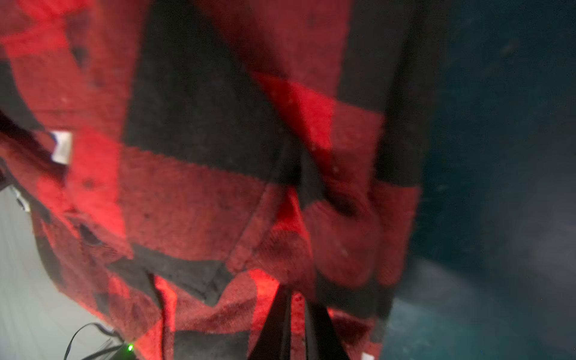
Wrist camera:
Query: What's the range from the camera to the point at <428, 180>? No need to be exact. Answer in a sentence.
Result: From the lens, the point at <428, 180> is about 6 cm away.
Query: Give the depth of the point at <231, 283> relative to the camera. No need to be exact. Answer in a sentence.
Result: The distance between the camera and the point at <231, 283> comes out to 9 cm.
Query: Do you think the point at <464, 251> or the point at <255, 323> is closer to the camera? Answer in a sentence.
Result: Looking at the point at <464, 251> and the point at <255, 323>, the camera sits closer to the point at <464, 251>.
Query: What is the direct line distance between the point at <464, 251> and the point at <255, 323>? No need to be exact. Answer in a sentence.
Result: A string stretched from the point at <464, 251> to the point at <255, 323> would measure 9 cm.
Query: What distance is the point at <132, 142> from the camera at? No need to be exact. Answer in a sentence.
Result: The distance between the camera and the point at <132, 142> comes out to 6 cm.
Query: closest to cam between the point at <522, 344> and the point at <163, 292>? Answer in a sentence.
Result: Out of the point at <522, 344> and the point at <163, 292>, closest to the camera is the point at <522, 344>.
